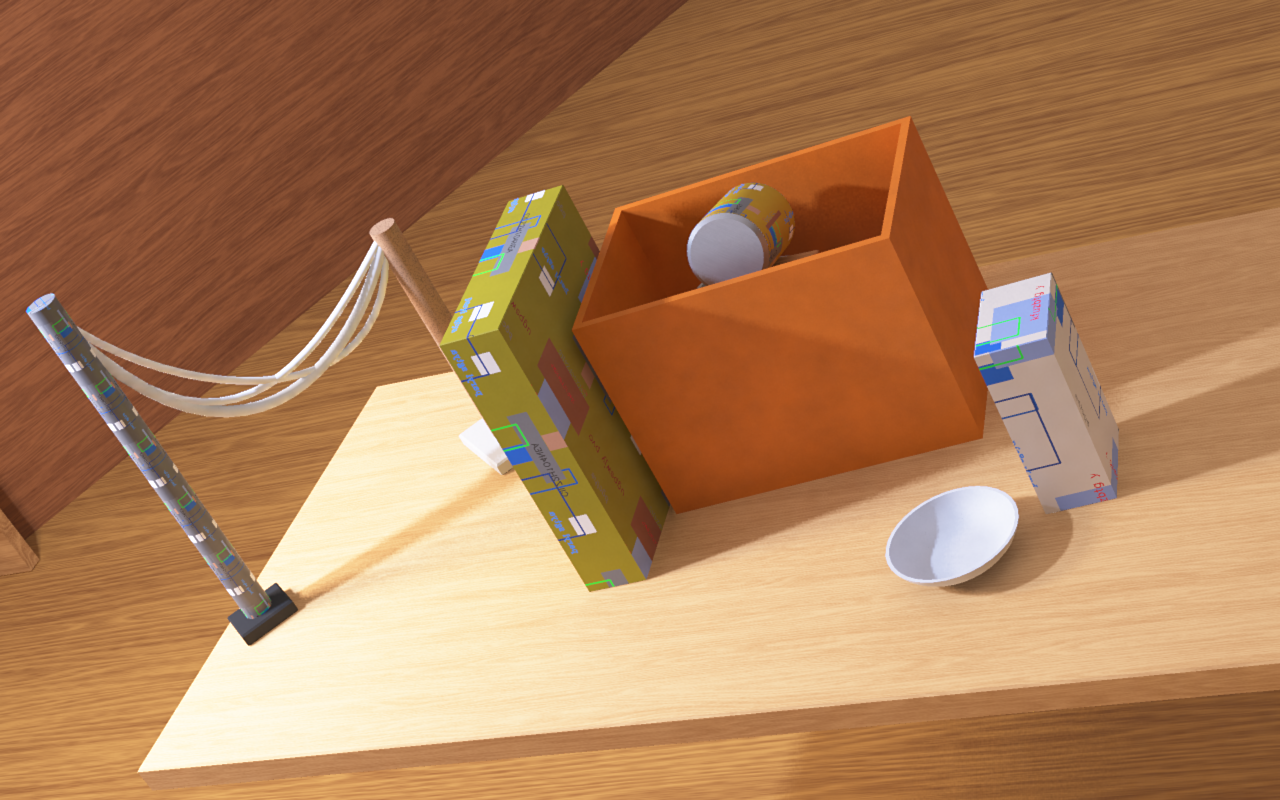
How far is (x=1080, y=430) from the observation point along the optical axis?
176.2 cm

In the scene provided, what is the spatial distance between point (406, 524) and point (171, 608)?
1596mm

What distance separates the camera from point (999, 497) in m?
1.829

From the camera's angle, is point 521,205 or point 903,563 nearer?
point 903,563

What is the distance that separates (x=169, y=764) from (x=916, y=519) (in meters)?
0.762

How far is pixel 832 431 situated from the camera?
1970 mm

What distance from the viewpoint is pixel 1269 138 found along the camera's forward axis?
338.8 centimetres

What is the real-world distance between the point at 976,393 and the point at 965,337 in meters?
0.052

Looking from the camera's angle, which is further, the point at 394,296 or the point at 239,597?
the point at 394,296

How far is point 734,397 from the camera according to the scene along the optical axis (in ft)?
6.453

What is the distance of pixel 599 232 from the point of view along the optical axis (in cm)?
415.7

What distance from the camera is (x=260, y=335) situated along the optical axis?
4.416 meters

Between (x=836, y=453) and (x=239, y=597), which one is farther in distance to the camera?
(x=239, y=597)

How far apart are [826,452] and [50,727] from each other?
203.8 cm

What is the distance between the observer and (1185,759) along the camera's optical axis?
8.078ft

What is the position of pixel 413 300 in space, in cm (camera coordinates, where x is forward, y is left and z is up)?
(220.4, 22.4, 9.9)

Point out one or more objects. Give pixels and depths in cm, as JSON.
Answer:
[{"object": "bowl", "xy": [953, 536], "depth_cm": 184.6}, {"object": "can", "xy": [741, 234], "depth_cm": 193.0}]

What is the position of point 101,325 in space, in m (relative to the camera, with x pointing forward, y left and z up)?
(4.217, 1.021, 0.141)
